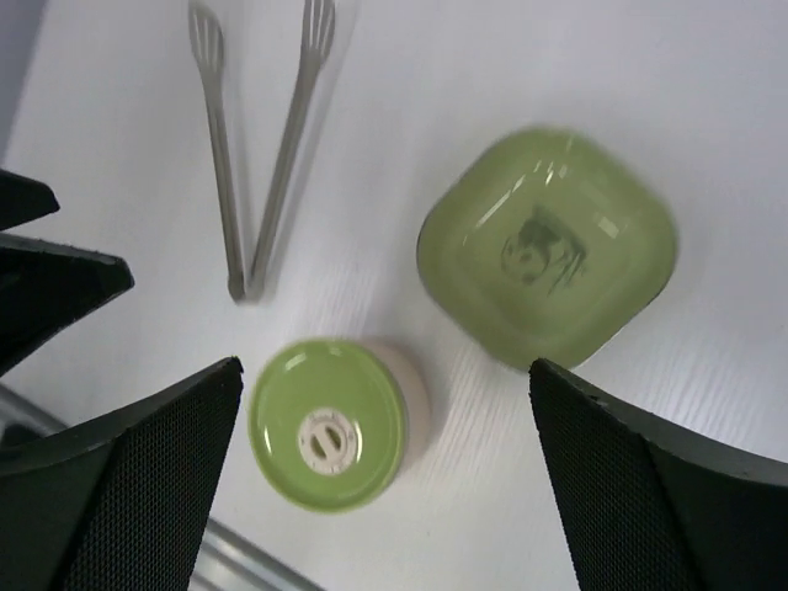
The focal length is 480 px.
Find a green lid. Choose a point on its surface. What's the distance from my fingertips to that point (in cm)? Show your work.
Where the fingertips would meet: pixel (381, 365), depth ≈ 14.9 cm
Green lid: pixel (326, 411), depth ≈ 31.9 cm
Forward = object depth - fingertip depth = 31.9 - 14.9 = 17.0 cm
Right of the fingertips ≈ -4.1 cm
Down from the fingertips ≈ 5.4 cm
Straight-line distance = √(forward² + right² + down²) = √(17.0² + (-4.1)² + 5.4²) = 18.3 cm
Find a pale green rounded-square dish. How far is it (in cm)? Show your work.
Pixel: (548, 245)
Edges: (467, 332), (623, 168)
Span in pixels = √((623 - 467)² + (332 - 168)²) = 226 px
Real span ≈ 15.8 cm
Depth = focal length · real span / span in pixels = 480 · 15.8 / 226 = 33.6 cm
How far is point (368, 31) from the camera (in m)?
0.424
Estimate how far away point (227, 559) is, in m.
0.429
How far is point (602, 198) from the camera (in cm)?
32.4
